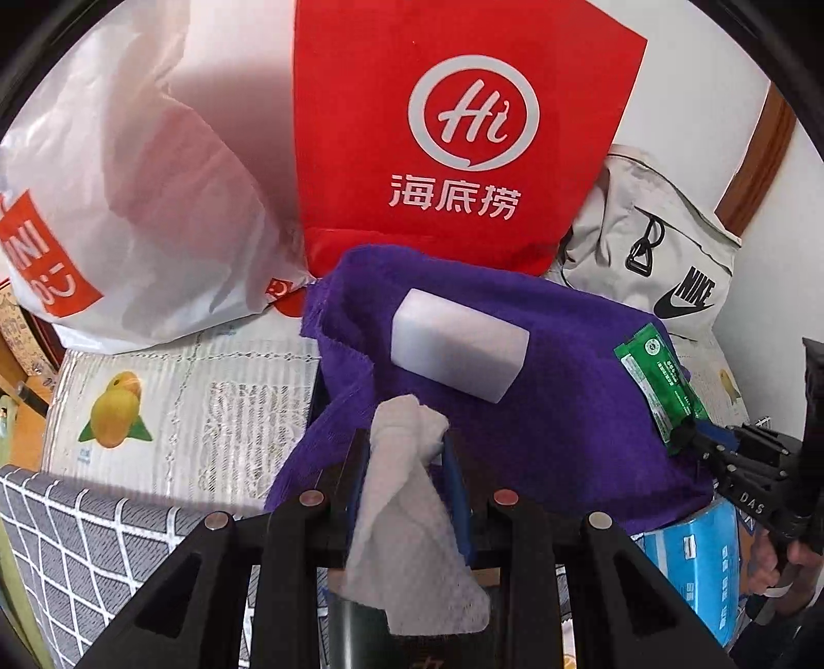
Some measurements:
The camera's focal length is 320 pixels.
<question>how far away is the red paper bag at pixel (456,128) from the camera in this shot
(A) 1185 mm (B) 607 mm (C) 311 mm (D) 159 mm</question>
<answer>D</answer>
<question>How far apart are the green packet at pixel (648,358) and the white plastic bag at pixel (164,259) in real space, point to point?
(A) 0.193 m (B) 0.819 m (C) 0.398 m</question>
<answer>C</answer>
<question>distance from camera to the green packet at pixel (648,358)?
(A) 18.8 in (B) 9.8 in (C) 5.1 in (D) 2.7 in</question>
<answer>B</answer>
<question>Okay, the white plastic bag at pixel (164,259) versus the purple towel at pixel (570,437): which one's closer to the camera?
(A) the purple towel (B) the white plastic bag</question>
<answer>B</answer>
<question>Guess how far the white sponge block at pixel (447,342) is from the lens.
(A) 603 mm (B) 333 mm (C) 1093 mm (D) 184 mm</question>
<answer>D</answer>
